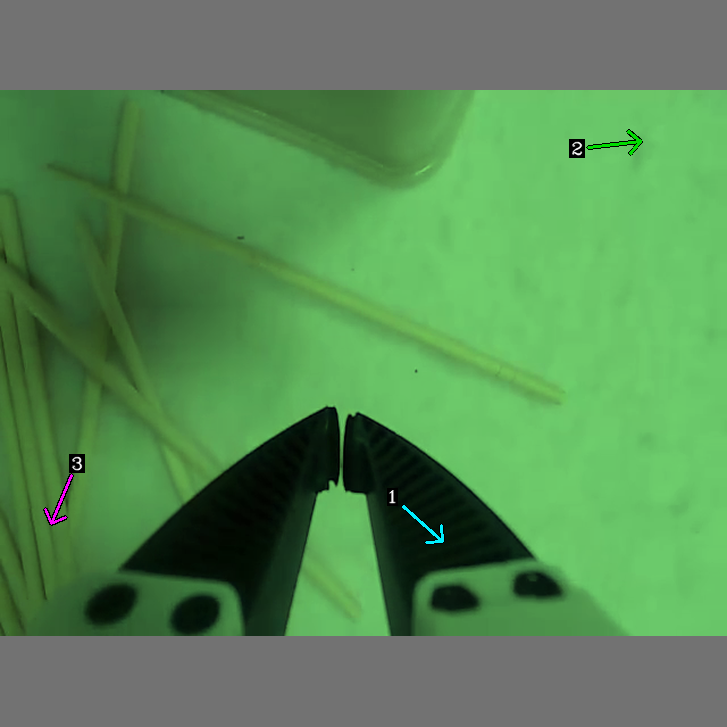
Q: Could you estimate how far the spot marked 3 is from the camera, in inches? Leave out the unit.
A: 7.5
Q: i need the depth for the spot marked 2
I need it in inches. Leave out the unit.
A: 6.8
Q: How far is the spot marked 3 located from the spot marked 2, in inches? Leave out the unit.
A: 9.8
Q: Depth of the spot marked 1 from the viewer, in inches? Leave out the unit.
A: 3.5
